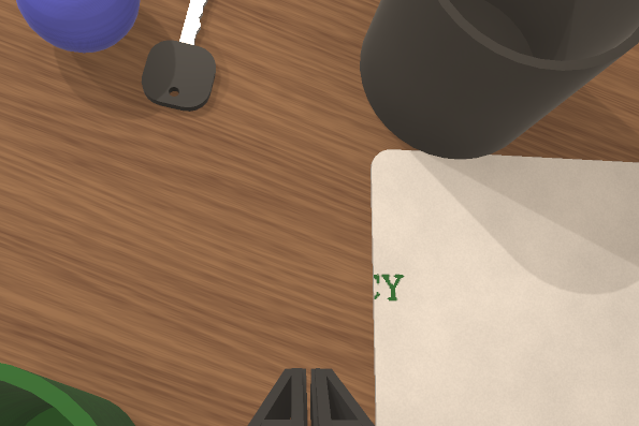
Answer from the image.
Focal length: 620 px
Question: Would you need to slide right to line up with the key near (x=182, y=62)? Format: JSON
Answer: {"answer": false}

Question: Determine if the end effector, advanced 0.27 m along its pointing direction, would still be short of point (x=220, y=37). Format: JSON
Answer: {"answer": false}

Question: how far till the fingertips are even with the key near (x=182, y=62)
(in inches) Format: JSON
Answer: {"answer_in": 5.5}

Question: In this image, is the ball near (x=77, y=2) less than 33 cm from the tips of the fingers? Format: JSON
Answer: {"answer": true}

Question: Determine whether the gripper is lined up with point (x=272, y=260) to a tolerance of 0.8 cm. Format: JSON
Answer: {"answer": false}

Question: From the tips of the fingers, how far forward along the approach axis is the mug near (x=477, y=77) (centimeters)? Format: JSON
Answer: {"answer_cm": 8.3}

